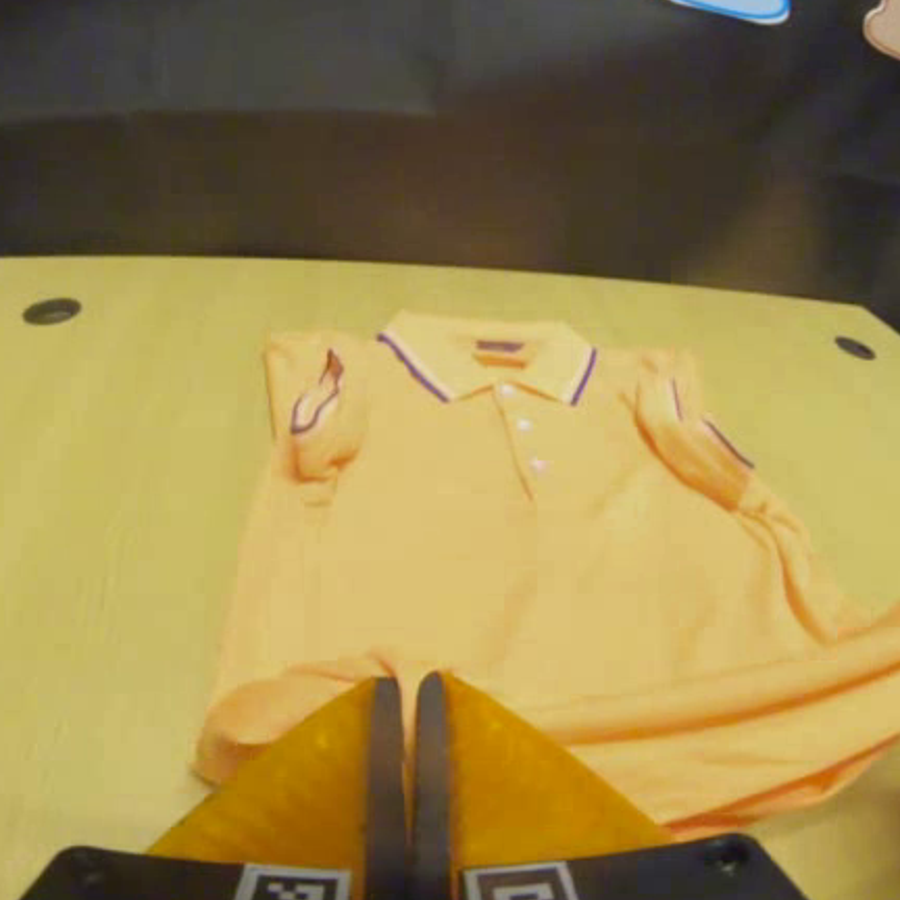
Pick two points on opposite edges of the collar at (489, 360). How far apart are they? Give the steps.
Physical size ≈ 16.6 cm
Edge pixels: (395, 353), (592, 369)
Apparent size = √((592 − 395)² + (369 − 353)²) = 198 px
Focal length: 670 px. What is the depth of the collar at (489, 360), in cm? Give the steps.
Distance = focal length × physical size / apparent size = 670 × 16.6 / 198 = 56.2 cm
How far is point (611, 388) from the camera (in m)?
0.520
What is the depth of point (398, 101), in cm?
62.7
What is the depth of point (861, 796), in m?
0.195
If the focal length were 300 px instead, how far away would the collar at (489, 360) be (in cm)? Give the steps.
Distance = focal length × physical size / apparent size = 300 × 16.6 / 198 = 25.2 cm
